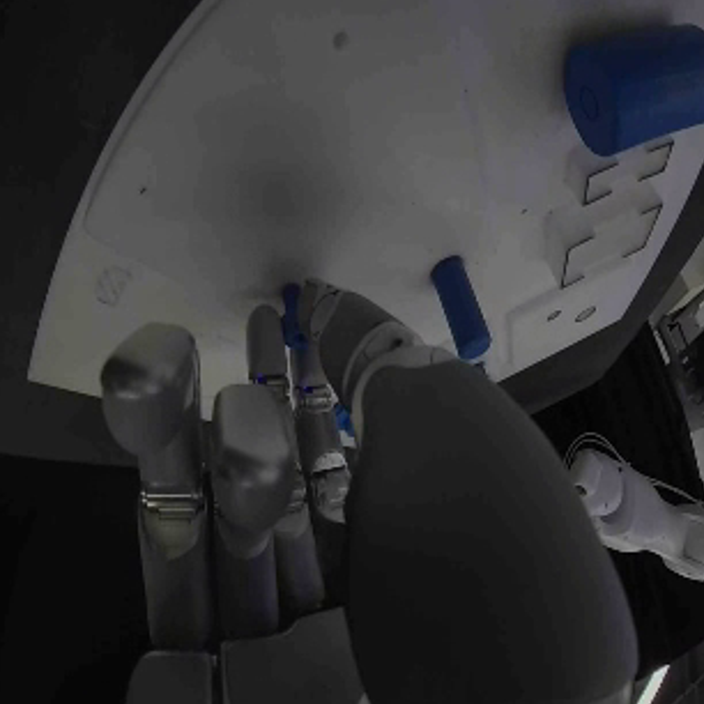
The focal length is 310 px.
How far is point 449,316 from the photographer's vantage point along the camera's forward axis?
0.13 m

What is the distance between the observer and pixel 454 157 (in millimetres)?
97

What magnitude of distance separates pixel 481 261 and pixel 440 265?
0.083 ft

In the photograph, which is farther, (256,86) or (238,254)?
(238,254)

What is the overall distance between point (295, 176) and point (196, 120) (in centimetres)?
3.2

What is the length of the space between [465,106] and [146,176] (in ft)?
0.30

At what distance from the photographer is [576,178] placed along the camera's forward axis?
11.7 cm

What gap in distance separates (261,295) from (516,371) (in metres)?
0.31

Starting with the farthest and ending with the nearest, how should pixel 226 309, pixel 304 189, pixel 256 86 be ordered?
pixel 226 309
pixel 304 189
pixel 256 86

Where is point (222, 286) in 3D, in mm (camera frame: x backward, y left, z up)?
(-113, 49, 21)

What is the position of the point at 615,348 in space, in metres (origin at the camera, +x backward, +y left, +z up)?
(-0.423, -0.457, 0.025)

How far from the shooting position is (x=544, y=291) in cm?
20.3

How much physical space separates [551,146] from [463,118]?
0.06 metres

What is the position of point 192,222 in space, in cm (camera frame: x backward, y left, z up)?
(-8.9, 4.9, 3.4)

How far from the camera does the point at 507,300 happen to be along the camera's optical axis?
0.20 m

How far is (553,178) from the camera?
123 mm

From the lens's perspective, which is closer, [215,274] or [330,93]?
[330,93]

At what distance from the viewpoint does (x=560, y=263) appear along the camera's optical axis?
0.497ft

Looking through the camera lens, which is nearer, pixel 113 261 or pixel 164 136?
pixel 164 136

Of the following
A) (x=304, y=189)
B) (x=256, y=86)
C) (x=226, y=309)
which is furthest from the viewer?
(x=226, y=309)

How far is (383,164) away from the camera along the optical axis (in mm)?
94

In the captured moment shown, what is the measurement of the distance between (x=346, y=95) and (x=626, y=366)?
1.60 meters

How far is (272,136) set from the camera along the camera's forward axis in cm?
7.8
